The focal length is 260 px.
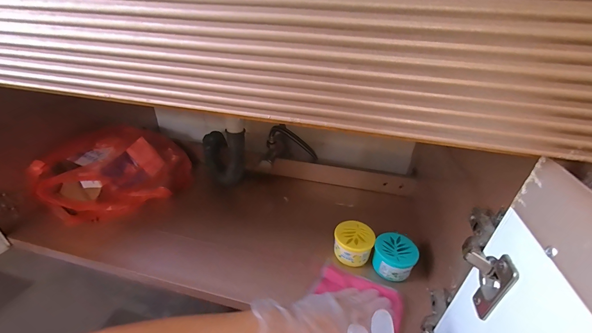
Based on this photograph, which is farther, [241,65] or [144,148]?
[144,148]

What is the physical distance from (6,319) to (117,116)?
2.072 feet

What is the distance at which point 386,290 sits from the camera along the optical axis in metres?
0.393

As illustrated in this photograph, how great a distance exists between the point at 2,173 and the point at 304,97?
30.04 inches

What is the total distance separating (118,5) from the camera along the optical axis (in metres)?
0.187

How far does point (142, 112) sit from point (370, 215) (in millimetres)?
651

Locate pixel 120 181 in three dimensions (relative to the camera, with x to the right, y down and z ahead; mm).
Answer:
(-364, 31, 543)

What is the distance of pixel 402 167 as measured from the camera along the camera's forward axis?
0.678 metres

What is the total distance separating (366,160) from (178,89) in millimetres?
580

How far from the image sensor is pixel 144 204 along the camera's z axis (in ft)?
1.788

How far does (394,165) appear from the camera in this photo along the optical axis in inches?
27.09

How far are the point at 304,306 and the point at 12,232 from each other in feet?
1.730

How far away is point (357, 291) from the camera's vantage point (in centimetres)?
38.9

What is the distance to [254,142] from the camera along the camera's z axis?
0.734 m

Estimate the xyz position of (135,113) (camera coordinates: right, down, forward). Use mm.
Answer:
(-432, -142, 706)

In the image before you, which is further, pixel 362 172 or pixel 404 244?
pixel 362 172

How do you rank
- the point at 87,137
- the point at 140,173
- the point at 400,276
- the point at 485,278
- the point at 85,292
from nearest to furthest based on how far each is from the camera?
1. the point at 485,278
2. the point at 400,276
3. the point at 140,173
4. the point at 87,137
5. the point at 85,292

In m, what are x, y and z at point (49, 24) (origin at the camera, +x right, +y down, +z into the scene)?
(-0.198, -0.114, 0.210)

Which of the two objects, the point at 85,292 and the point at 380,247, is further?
the point at 85,292

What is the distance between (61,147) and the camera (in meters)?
0.616

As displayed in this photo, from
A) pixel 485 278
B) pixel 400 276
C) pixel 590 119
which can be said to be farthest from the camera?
pixel 400 276

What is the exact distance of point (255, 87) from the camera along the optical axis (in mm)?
193

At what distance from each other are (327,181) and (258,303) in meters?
0.355
